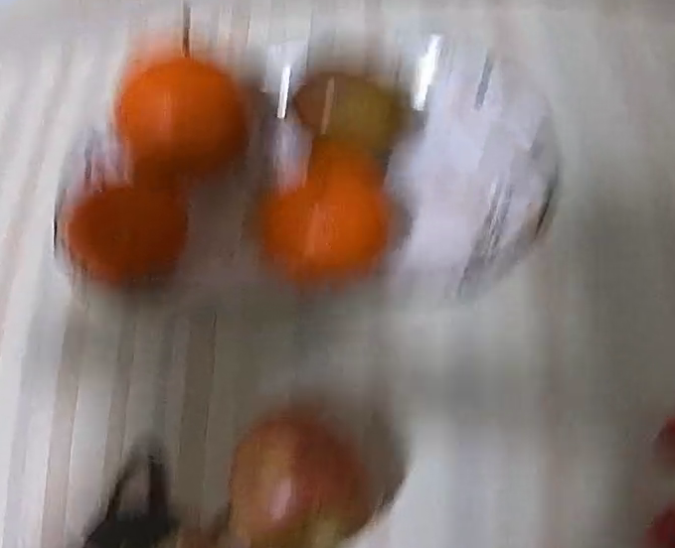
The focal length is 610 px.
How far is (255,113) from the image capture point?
1.195 feet

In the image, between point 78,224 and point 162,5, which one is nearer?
point 78,224

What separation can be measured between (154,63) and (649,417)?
308mm

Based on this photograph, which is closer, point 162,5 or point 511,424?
point 511,424

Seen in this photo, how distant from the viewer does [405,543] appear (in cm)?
26.2

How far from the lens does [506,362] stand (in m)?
0.290

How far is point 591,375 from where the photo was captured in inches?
11.05

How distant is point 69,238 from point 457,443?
219 millimetres

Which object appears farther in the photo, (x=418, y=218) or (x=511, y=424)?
(x=418, y=218)

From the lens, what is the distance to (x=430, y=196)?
32.6 cm

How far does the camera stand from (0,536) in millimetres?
294

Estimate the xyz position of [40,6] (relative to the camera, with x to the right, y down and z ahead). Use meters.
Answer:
(-0.226, -0.230, 0.423)

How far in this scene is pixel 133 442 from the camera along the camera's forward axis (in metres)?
0.304

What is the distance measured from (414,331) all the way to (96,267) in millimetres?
164

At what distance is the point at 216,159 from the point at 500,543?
0.240 m

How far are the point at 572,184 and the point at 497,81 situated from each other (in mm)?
69

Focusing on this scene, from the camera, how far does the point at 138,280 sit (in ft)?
1.018

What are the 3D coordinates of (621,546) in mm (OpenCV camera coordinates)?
(136, 118, 244)

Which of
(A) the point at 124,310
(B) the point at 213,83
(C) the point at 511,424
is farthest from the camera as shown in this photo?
(A) the point at 124,310

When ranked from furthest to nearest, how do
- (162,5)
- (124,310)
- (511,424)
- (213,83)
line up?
(162,5), (124,310), (213,83), (511,424)

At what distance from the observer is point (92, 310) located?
1.124 ft

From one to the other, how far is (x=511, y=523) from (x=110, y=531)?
20.4 cm

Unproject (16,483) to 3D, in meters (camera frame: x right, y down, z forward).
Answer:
(-0.186, 0.115, 0.306)
